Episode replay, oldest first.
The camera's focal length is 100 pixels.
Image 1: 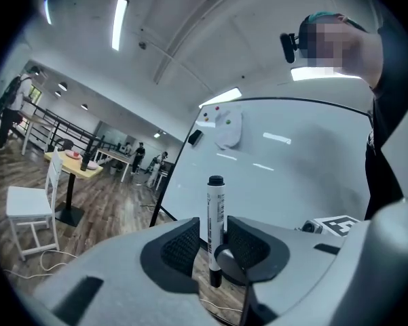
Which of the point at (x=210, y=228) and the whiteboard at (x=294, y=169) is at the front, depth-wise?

the point at (x=210, y=228)

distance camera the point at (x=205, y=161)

~616 mm

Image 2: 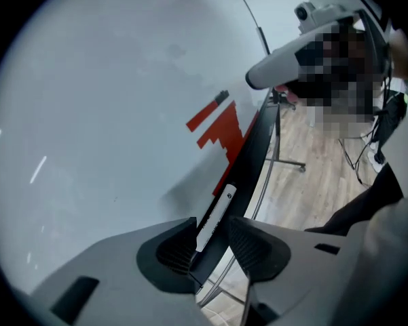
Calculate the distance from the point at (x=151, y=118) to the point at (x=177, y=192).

~80 mm

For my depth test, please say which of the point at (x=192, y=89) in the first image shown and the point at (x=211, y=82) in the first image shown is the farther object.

the point at (x=192, y=89) in the first image shown

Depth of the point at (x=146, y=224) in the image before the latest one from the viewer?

~1544 mm

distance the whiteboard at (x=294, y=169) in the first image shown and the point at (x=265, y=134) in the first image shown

~223 mm

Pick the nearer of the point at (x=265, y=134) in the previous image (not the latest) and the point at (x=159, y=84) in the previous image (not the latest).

the point at (x=265, y=134) in the previous image (not the latest)

